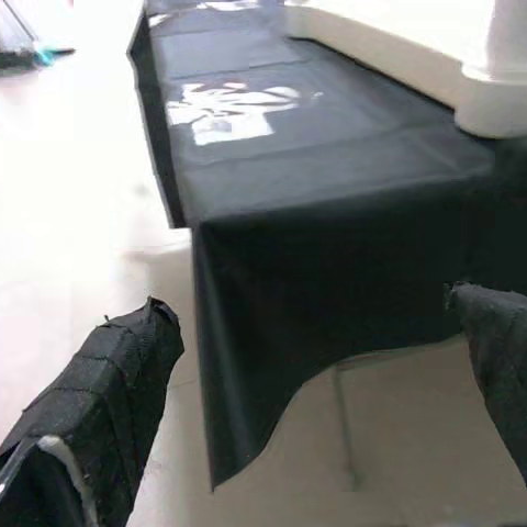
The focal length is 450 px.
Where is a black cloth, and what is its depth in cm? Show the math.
Location: (339, 200)
Opposite edges: (193, 241), (500, 185)
Apparent span = √((500 − 193)² + (241 − 185)²) = 312 px
Real span ≈ 16.9 cm
Depth = focal length × real span ÷ apparent span = 450 × 16.9 ÷ 312 = 24.4 cm
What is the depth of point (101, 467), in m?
0.068
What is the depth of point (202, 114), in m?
0.327
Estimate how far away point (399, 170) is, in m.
0.252
